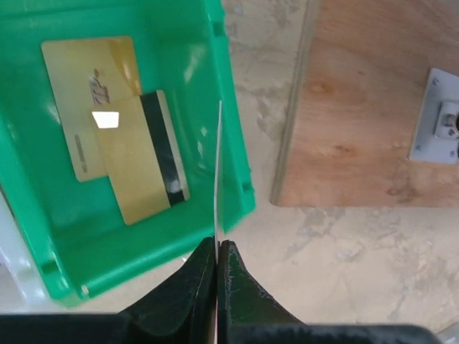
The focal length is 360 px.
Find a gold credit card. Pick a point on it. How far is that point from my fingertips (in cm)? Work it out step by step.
Where the fingertips would meet: at (219, 247), depth ≈ 14.8 cm
Gold credit card: at (91, 65), depth ≈ 21.9 cm
Forward = object depth - fingertip depth = 21.9 - 14.8 = 7.1 cm
Right of the fingertips ≈ -8.3 cm
Down from the fingertips ≈ -9.9 cm
Total distance = √(forward² + right² + down²) = √(7.1² + (-8.3)² + (-9.9)²) = 14.7 cm
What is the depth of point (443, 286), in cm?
56.1
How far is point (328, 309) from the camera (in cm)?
42.0
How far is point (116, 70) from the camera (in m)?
0.228
